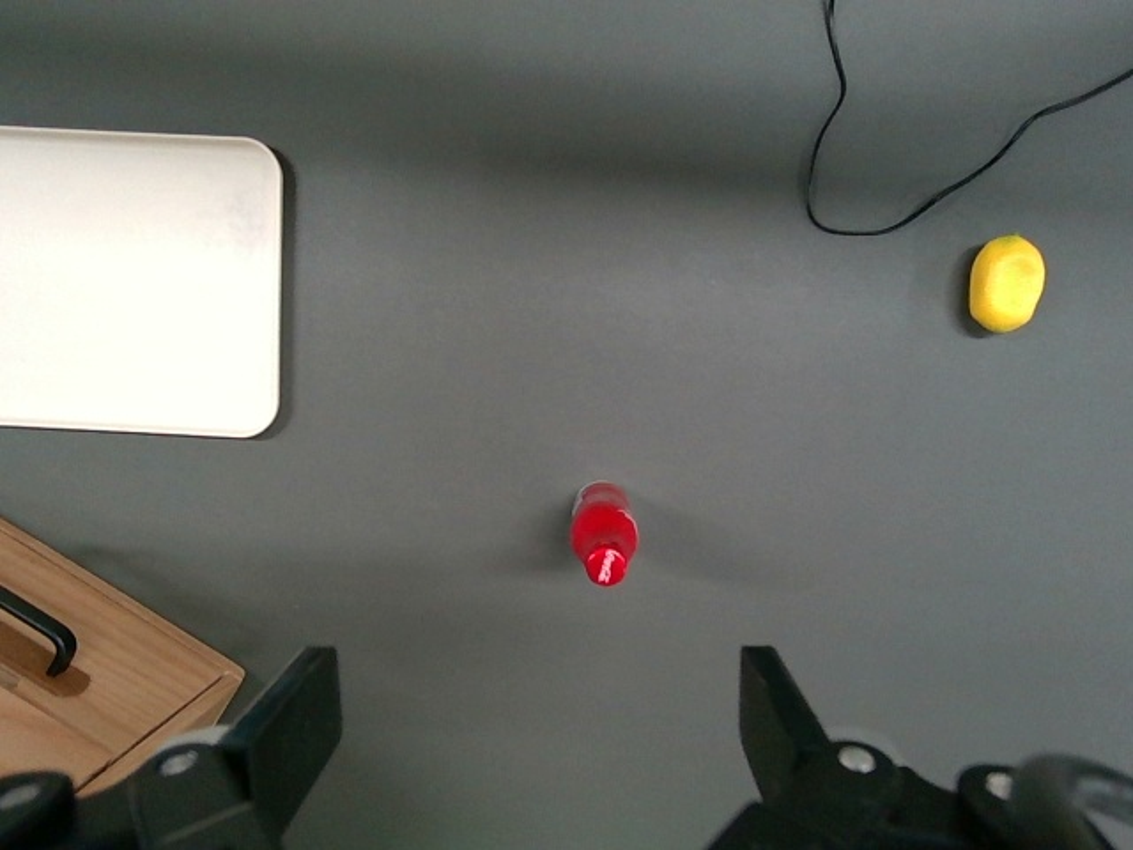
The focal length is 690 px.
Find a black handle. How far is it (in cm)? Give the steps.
Position in the image: (45, 629)
Endpoints: (19, 595), (68, 665)
Size in pixels = sqrt((68 - 19)^2 + (665 - 595)^2) = 85 px
True size ≈ 6.7 cm
Distance from the camera = focal length * true size / size in pixels = 690 * 6.7 / 85 = 54.4 cm
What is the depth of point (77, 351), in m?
0.626
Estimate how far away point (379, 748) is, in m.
0.659
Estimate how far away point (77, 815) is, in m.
0.095
